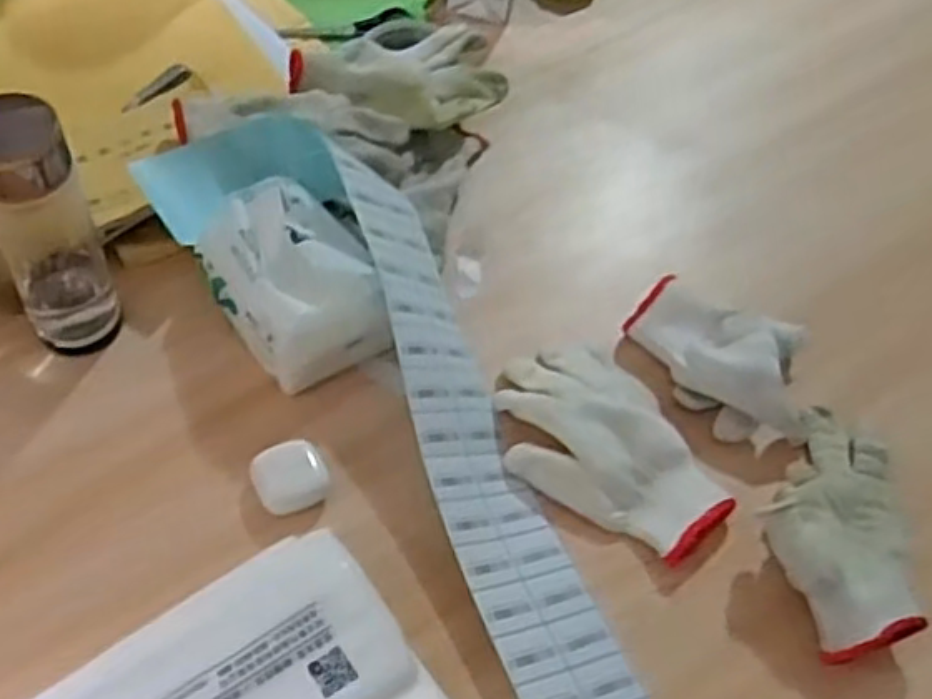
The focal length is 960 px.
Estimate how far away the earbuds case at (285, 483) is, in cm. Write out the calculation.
Edges: (254, 490), (328, 464)
Actual span: about 5.4 cm
Span in the image = sqrt((328 - 254)^2 + (490 - 464)^2) = 78 px
Depth = focal length * actual span / span in the image = 960 * 5.4 / 78 = 66.5 cm
